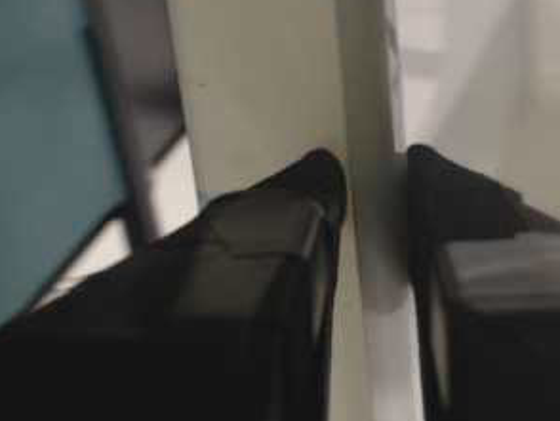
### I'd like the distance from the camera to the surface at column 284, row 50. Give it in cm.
~15.7 centimeters

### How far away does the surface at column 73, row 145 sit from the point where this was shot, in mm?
~833 millimeters

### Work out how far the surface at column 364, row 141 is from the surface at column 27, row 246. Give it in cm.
~65.9 centimeters

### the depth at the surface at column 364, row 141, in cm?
~15.4 centimeters

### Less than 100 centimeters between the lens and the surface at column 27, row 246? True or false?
true

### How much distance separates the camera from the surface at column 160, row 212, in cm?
~94.6 centimeters

